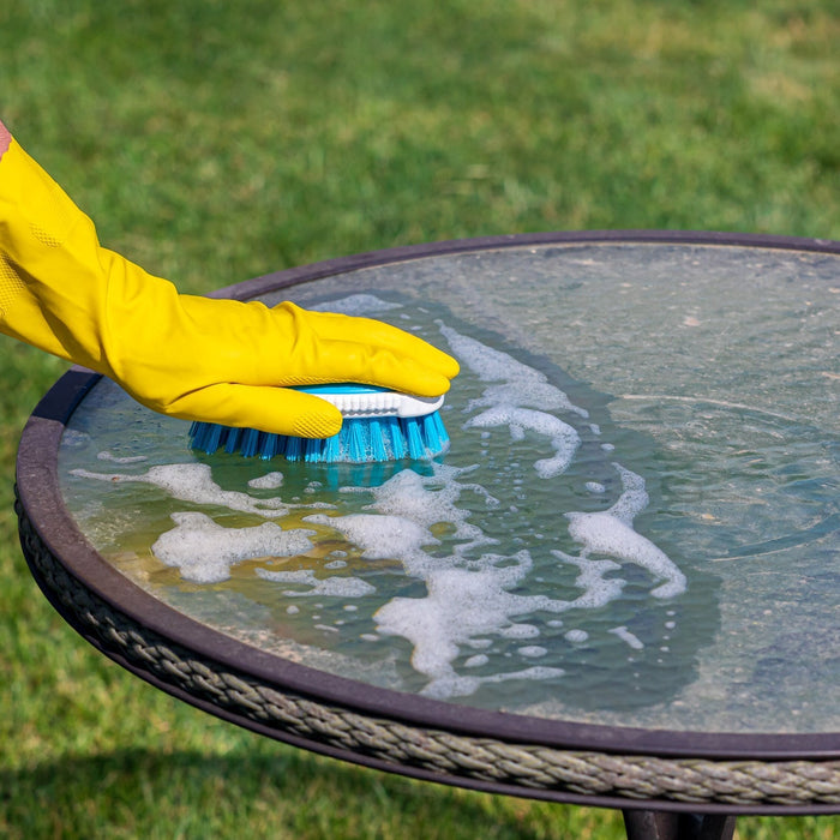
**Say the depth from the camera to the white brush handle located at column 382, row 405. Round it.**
About 108 cm from the camera.

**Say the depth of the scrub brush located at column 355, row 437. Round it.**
About 109 cm from the camera.

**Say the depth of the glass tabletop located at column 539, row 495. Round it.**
About 105 cm from the camera.

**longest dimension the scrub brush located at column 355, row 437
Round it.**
About 14 cm.

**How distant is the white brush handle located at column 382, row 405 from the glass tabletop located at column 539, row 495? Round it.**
I get 10 cm.

